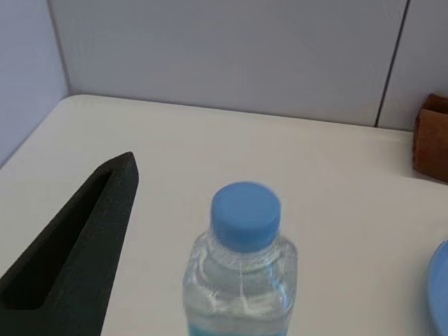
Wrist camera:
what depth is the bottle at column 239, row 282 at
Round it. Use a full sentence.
The depth of the bottle at column 239, row 282 is 21 centimetres.
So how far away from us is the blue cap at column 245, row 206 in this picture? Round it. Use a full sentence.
The camera is separated from the blue cap at column 245, row 206 by 20 centimetres.
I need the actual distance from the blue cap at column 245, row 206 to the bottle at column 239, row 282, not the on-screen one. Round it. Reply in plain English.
Straight-line distance, the blue cap at column 245, row 206 to the bottle at column 239, row 282: 4 centimetres.
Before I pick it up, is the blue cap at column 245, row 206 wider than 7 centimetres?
nope
